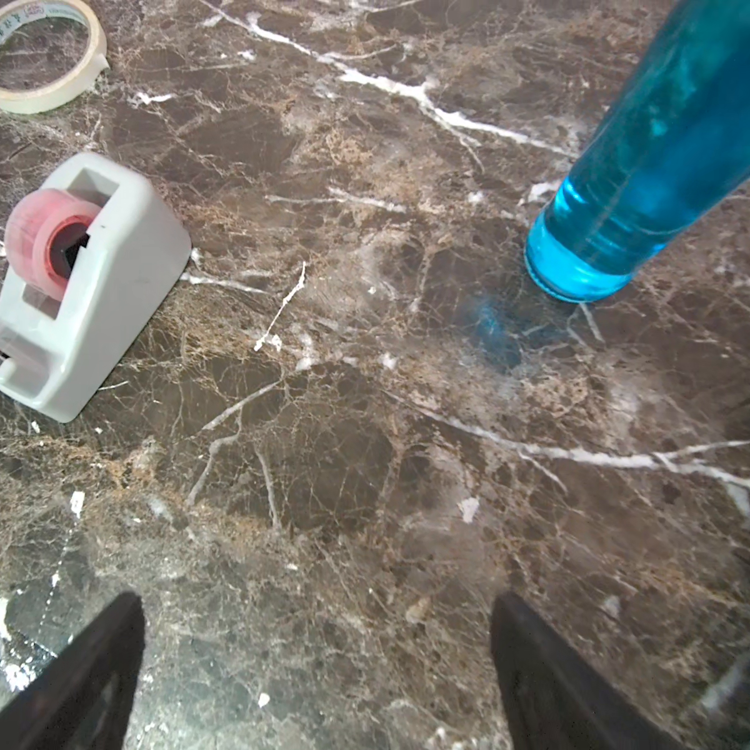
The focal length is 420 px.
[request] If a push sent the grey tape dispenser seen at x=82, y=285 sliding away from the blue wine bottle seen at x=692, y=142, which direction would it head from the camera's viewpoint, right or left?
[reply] left
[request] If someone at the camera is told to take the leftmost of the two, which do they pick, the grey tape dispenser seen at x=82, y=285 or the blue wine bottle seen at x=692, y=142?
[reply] the grey tape dispenser
